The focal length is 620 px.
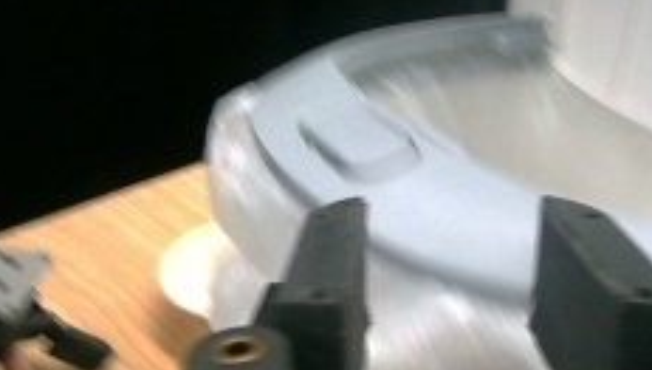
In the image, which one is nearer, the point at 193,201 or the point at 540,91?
the point at 540,91

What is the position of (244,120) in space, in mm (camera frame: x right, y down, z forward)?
(-25, -20, 202)

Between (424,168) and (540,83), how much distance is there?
0.16m

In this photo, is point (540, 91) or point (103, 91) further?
point (103, 91)

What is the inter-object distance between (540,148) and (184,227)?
1.347 feet

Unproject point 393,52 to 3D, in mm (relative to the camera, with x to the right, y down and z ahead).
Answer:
(30, -57, 266)

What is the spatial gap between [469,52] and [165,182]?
19.14 inches

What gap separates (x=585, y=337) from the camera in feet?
0.25

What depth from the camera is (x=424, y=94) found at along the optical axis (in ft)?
0.91

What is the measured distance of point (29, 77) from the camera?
1.25m

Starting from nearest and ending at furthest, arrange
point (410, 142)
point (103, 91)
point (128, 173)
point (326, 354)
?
point (326, 354) → point (410, 142) → point (103, 91) → point (128, 173)

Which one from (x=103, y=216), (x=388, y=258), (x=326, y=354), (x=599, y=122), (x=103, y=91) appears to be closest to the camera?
(x=326, y=354)

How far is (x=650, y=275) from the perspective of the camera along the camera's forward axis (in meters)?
0.07

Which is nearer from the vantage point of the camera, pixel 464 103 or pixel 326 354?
pixel 326 354

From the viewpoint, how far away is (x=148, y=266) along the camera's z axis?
557mm

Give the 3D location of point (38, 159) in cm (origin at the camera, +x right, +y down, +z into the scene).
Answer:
(-58.1, -5.0, 133.1)

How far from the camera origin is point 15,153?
1.30 m

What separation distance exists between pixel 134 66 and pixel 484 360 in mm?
1377

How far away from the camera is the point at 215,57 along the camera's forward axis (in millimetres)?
1512

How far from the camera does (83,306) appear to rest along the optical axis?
51.2 centimetres

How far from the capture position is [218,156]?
0.21 metres

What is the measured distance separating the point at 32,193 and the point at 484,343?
139.3cm

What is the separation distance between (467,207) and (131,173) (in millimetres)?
1449
